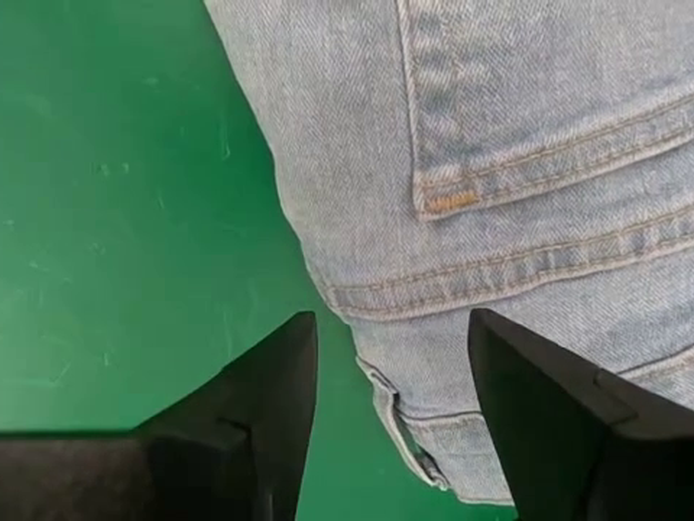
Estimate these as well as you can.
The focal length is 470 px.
Operator: Which object, pixel (126, 196) or pixel (344, 423), has more distance to the camera?
Options: pixel (344, 423) | pixel (126, 196)
Robot: pixel (344, 423)
Operator: Estimate the distance from the camera to pixel (548, 452).
Options: 0.143 m | 0.071 m | 0.101 m | 0.203 m
Robot: 0.071 m
Operator: Compute the depth difference, pixel (68, 374) minus pixel (45, 162). Answer in m.
Robot: 0.025 m
Operator: distance camera pixel (35, 130)
Options: 0.279 m | 0.146 m
Robot: 0.146 m
Operator: What's the depth to pixel (328, 413)?
Options: 0.887 m | 0.194 m | 0.415 m | 1.895 m
Robot: 0.194 m
